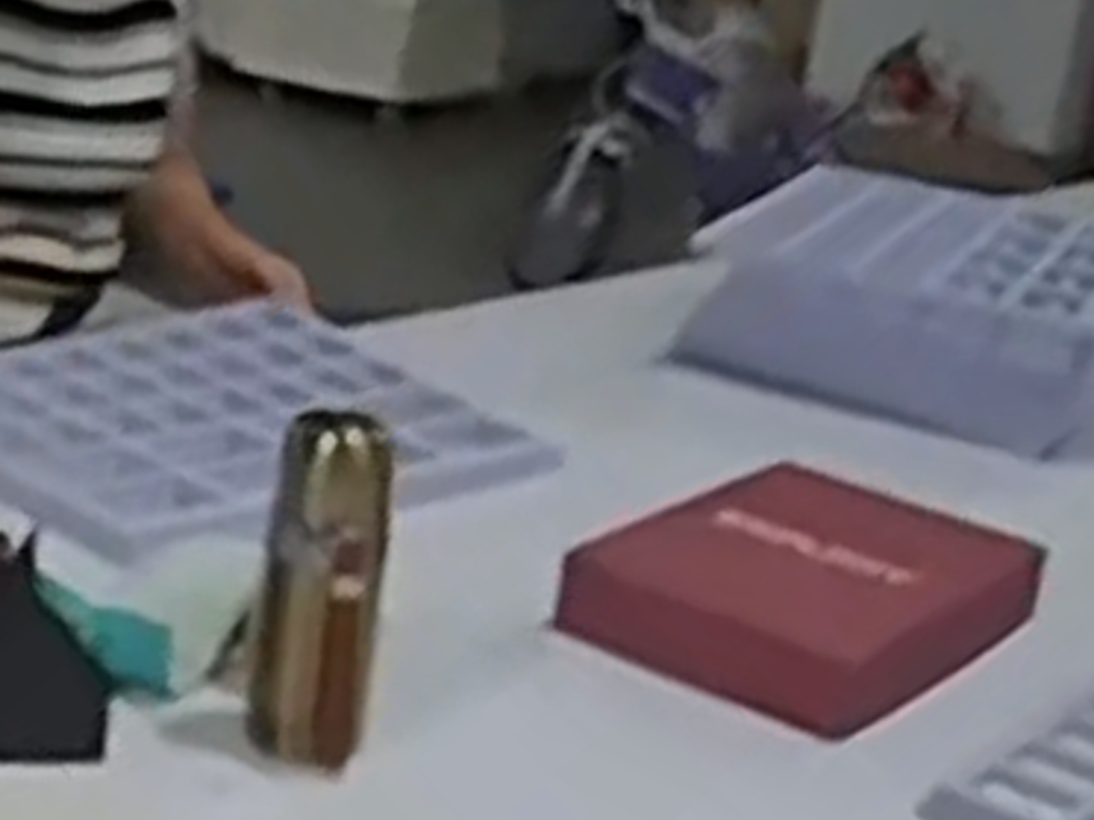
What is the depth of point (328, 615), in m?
1.232
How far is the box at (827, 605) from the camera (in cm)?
151.4
